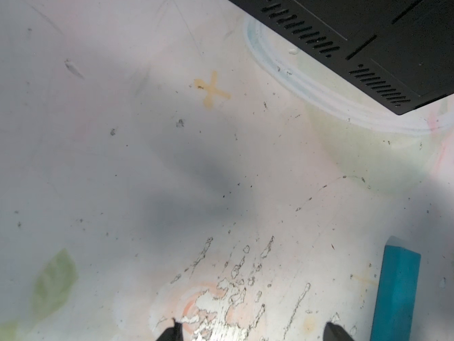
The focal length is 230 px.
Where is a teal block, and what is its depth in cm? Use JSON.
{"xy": [399, 272], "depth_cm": 19.1}
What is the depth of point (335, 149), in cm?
18.7
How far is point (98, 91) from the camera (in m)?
0.125
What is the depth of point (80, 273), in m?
0.120
